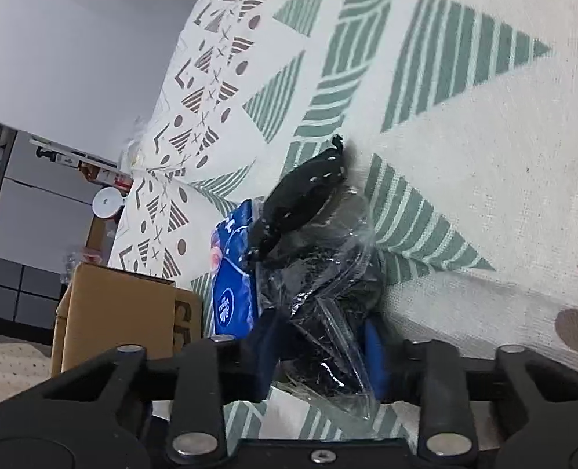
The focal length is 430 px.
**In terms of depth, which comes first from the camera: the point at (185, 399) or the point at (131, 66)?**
The closer one is the point at (185, 399).

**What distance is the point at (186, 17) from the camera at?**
It's 139.4 cm away.

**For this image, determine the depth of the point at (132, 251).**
Roughly 49.3 cm from the viewpoint.

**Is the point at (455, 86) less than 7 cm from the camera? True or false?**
false

